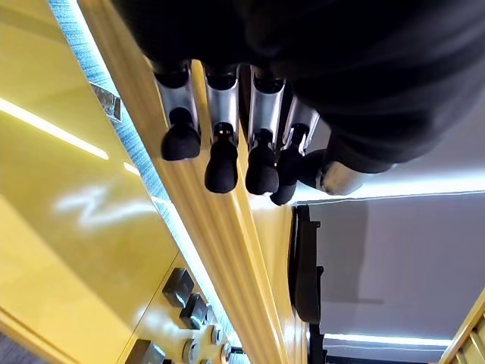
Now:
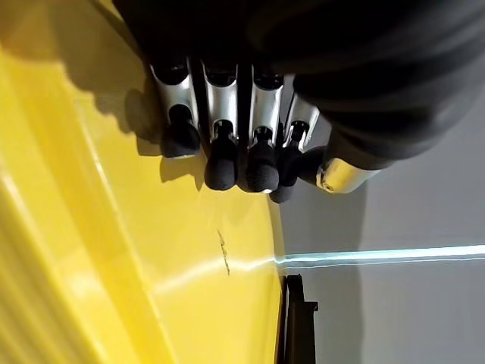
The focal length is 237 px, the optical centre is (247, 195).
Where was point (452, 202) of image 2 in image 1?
[456, 142]
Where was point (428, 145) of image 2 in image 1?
on the gripper
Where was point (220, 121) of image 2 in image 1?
on the gripper
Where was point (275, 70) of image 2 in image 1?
on the gripper
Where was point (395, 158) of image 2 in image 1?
on the gripper
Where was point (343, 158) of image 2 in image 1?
on the gripper
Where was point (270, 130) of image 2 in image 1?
on the gripper
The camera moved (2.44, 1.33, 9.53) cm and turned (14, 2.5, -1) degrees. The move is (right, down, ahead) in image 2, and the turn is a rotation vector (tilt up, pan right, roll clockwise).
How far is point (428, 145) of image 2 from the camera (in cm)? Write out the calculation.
Same point in image 1: it moves with the camera, so can't triangulate
Depth ≈ 6.1 cm
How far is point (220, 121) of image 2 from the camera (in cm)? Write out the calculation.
Same point in image 1: it moves with the camera, so can't triangulate
Depth ≈ 10.2 cm
